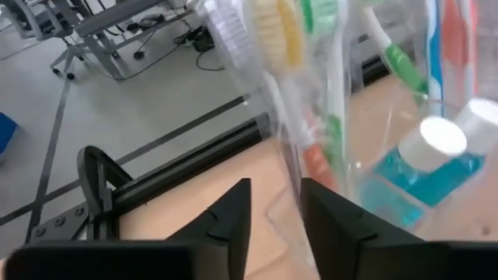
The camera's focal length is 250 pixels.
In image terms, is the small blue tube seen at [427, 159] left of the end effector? no
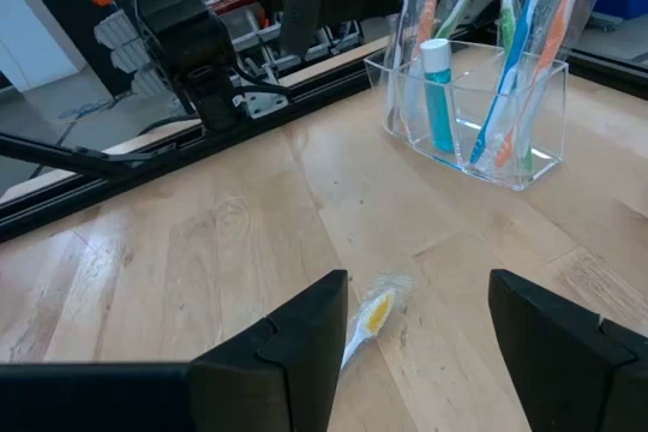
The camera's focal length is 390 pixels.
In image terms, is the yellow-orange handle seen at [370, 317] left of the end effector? yes
